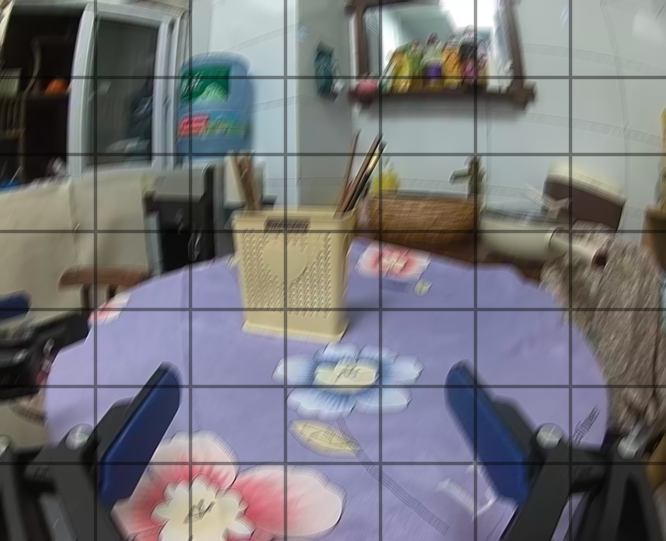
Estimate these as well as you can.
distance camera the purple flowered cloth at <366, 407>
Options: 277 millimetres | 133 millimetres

277 millimetres

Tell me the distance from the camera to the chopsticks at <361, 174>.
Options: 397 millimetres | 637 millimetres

397 millimetres

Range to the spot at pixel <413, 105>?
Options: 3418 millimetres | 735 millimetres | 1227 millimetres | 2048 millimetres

1227 millimetres

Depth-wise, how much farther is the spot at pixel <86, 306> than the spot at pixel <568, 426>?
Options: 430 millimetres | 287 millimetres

430 millimetres

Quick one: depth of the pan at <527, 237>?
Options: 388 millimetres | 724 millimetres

724 millimetres

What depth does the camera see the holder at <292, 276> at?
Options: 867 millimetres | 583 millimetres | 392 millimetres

392 millimetres

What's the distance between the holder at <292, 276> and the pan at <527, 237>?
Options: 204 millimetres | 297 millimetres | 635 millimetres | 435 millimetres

635 millimetres

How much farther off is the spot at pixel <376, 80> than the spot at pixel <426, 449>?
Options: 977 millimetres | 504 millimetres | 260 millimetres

977 millimetres

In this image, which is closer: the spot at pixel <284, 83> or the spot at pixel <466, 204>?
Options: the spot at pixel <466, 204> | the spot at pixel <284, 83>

the spot at pixel <466, 204>

